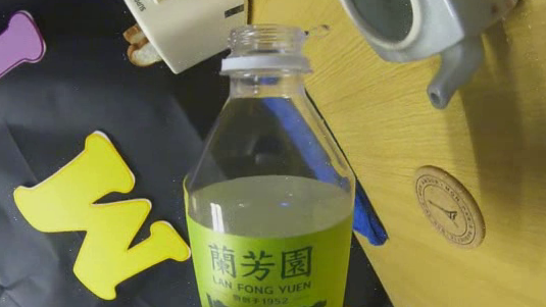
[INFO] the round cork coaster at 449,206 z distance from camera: 11.8 in
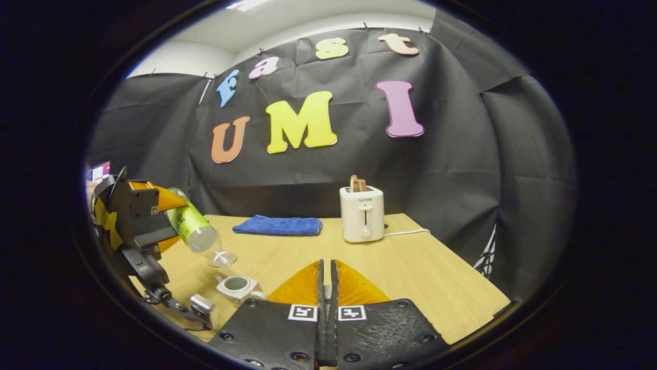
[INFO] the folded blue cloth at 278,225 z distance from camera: 26.5 in
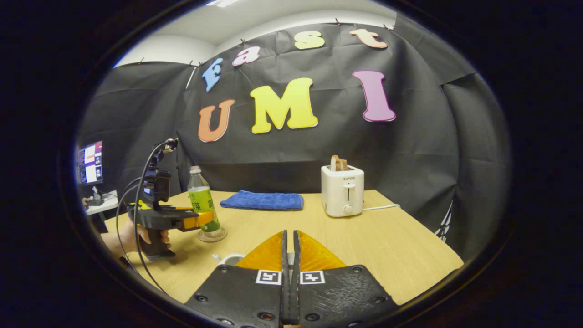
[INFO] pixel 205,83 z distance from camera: 35.6 in
